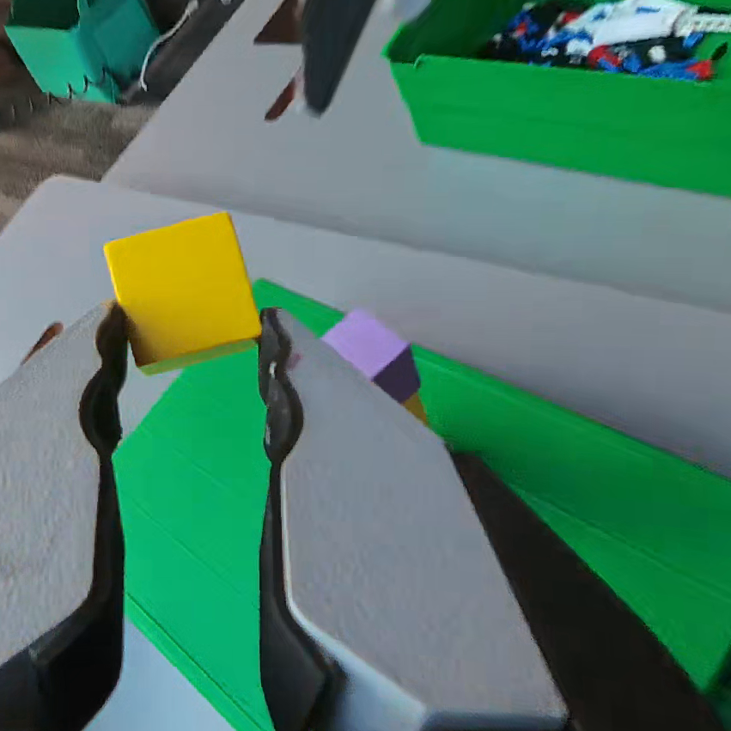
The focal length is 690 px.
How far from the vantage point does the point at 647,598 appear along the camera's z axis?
27.2cm

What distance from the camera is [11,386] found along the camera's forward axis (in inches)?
3.77

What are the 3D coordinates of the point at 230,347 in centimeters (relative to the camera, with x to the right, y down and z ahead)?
(-2.8, -0.3, 13.3)

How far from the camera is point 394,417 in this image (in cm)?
10.4

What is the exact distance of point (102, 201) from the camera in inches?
25.50

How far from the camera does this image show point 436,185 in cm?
63.1

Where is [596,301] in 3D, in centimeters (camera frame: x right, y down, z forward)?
(12.7, -3.7, 46.2)

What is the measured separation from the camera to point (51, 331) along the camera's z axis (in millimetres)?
568

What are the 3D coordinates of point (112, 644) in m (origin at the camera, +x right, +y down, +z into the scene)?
(-0.028, 0.030, 0.070)

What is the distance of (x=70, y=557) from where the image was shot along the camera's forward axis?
0.07 m

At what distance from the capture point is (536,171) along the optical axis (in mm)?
615

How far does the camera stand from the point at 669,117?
519 mm
